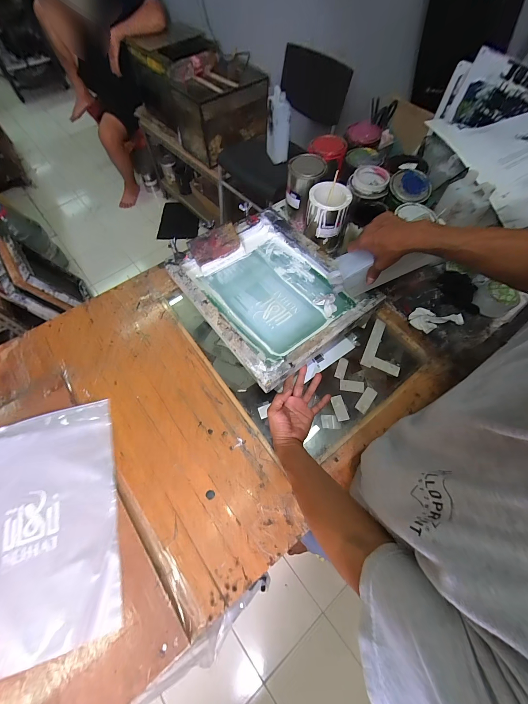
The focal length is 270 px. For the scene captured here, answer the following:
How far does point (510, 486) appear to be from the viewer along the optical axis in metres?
0.17

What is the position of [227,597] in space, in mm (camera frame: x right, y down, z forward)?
(-61, 414, 463)

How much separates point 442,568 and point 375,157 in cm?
96.8

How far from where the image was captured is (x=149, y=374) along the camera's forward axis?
0.65 m

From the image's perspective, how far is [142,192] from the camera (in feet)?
7.01

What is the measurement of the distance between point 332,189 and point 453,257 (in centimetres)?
42.3

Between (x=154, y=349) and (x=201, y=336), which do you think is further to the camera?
(x=201, y=336)

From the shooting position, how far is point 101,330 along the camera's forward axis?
27.57 inches

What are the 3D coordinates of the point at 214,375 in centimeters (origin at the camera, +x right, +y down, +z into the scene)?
(-11.6, 5.5, 64.7)

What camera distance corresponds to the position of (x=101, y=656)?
1.387 feet

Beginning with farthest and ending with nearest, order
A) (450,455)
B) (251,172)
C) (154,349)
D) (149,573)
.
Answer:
(251,172) > (154,349) > (149,573) > (450,455)

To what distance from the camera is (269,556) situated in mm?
489

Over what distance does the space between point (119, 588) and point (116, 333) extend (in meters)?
0.52

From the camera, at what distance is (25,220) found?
1.75 meters

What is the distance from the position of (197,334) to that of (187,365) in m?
0.71

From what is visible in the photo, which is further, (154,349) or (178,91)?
(178,91)

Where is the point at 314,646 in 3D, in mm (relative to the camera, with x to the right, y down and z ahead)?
(188, 1093, 1018)

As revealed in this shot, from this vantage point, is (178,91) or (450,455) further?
(178,91)

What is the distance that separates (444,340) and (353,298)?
0.858 feet

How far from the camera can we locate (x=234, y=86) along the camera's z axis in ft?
4.35

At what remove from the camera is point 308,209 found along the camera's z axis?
73.8 cm

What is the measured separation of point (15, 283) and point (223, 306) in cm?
122.0

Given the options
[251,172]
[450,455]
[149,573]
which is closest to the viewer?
[450,455]
